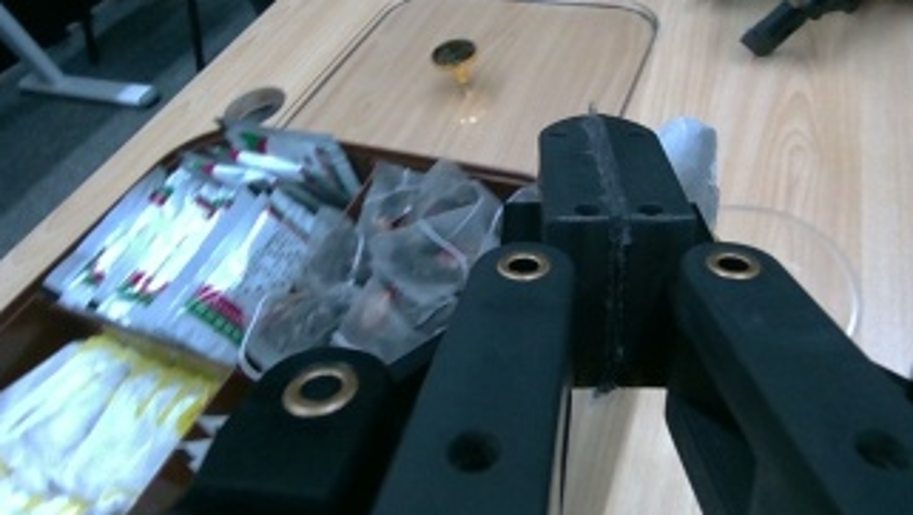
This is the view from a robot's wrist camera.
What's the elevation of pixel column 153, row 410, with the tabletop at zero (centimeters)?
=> 3.4 centimetres
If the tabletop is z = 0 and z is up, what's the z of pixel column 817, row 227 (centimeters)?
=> 0.0 centimetres
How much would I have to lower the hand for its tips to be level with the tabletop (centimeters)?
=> 18.7 centimetres
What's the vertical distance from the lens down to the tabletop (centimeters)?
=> 27.4 centimetres
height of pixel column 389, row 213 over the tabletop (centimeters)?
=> 6.0 centimetres
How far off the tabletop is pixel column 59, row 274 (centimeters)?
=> 5.9 centimetres
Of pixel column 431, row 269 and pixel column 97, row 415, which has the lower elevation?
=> pixel column 97, row 415
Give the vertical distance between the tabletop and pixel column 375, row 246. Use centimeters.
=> 6.2 centimetres
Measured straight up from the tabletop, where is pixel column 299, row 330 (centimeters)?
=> 6.4 centimetres
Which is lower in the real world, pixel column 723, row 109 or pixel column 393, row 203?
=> pixel column 723, row 109
